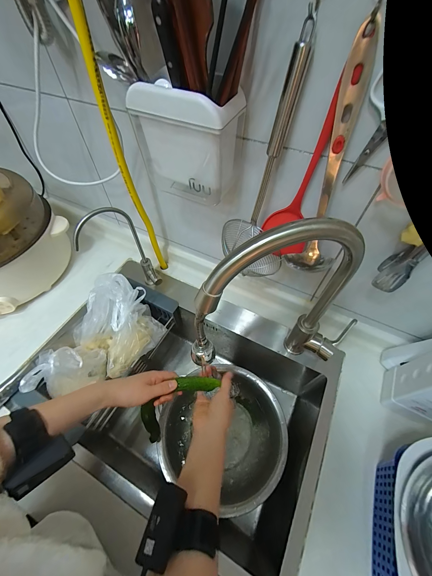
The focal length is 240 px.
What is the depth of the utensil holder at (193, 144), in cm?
37.1
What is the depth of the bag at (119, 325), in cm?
56.8
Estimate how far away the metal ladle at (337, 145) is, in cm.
33.8
